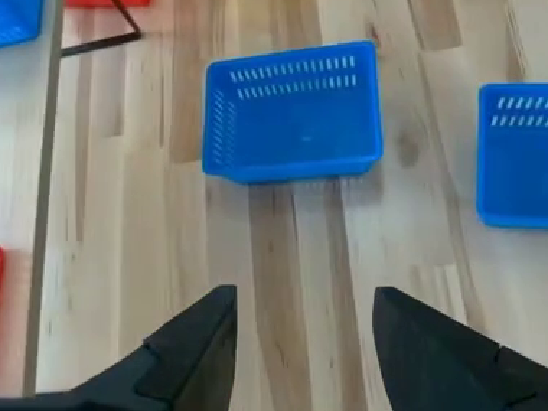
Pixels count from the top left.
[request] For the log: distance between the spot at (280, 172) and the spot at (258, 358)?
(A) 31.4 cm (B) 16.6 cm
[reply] B
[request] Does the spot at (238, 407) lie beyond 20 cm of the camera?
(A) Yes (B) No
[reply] A
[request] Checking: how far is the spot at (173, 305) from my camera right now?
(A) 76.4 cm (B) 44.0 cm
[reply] B
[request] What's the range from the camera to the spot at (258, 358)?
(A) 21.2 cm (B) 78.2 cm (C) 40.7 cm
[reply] C
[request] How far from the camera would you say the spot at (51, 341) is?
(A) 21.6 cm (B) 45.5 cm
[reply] B
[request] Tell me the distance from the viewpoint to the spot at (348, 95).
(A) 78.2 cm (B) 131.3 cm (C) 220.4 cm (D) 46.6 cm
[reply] D
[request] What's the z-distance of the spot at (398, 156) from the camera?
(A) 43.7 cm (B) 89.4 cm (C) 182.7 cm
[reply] A
